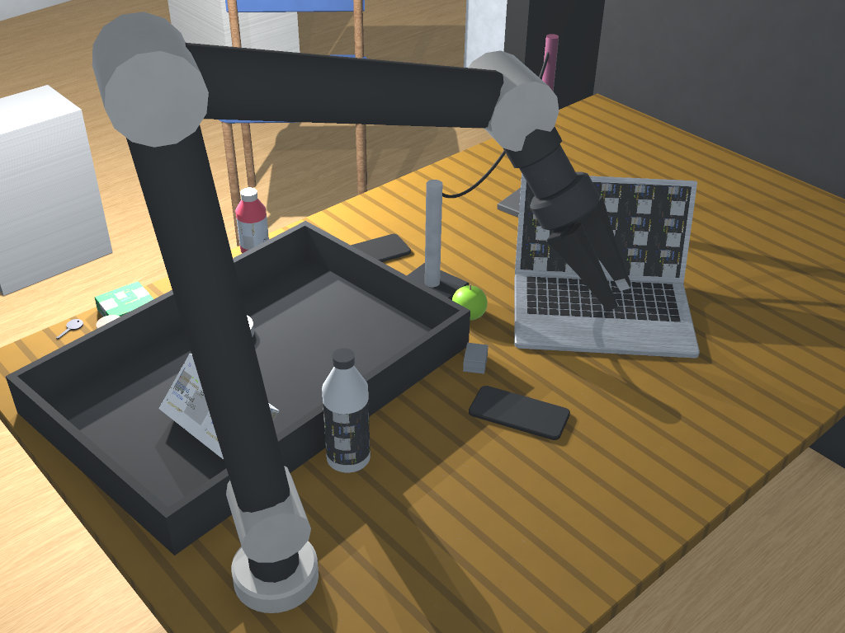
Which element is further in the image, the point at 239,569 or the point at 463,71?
the point at 239,569

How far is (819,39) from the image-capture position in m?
1.940

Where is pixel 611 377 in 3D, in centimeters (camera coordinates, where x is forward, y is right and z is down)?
(158.2, 30.5, 10.0)

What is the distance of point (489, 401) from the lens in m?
1.522

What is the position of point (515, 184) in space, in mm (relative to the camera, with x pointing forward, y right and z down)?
(2073, 197, -281)

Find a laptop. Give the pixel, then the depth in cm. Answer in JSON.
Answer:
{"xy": [649, 263], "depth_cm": 176.5}

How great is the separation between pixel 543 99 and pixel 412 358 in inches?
22.37

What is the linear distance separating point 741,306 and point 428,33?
303.7cm

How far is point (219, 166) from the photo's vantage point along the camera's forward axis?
3.444 m

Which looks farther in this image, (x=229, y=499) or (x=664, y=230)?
(x=664, y=230)

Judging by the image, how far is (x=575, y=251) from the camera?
113.1 cm

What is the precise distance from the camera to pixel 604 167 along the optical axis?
213.4 centimetres

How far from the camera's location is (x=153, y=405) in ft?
4.969

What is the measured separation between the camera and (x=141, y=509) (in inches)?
51.09

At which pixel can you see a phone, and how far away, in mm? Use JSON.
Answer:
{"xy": [520, 412], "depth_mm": 1503}

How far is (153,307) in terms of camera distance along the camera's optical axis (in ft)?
5.256

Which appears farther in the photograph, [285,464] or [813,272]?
[813,272]

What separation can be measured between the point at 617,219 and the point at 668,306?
17.8 cm

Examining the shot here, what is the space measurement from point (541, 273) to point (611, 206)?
0.571 ft
